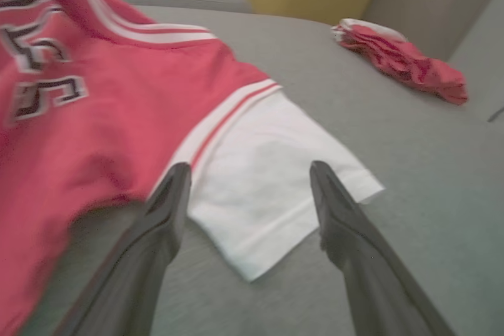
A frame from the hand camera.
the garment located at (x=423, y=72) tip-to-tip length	20.7 cm
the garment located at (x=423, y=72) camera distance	37.7 cm
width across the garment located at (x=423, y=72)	4.7 cm
